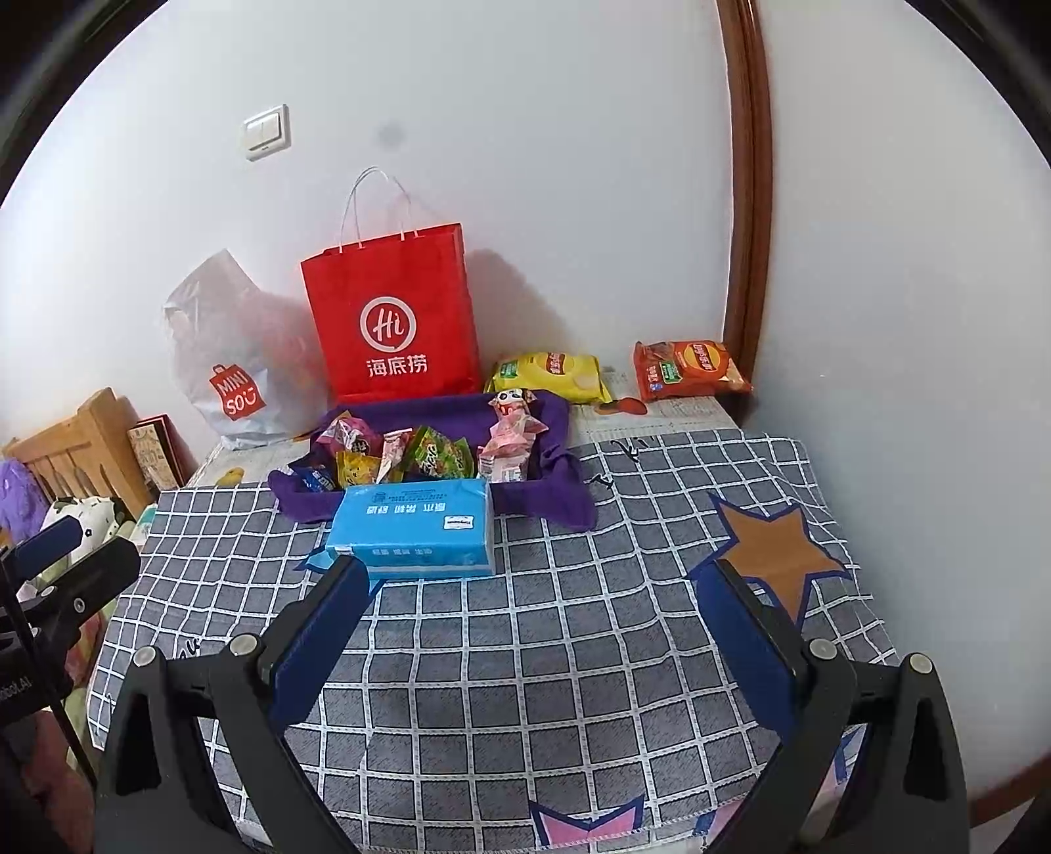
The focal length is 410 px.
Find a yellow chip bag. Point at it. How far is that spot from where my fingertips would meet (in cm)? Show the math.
Where the fingertips would meet: at (537, 558), depth ≈ 12.9 cm
Yellow chip bag: at (575, 378), depth ≈ 61.1 cm
Ahead = object depth − fingertip depth = 61.1 − 12.9 = 48.2 cm
Right of the fingertips ≈ 6.2 cm
Down from the fingertips ≈ -14.2 cm
Total distance = √(ahead² + right² + down²) = √(48.2² + 6.2² + (-14.2)²) = 50.6 cm
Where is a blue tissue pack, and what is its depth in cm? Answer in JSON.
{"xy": [410, 532], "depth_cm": 34.5}
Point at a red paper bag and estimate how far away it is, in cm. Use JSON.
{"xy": [388, 301], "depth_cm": 50.2}
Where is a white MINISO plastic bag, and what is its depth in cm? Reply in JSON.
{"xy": [246, 351], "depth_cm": 46.6}
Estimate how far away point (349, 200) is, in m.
0.508
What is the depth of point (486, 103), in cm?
44.4
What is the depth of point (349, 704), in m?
0.255
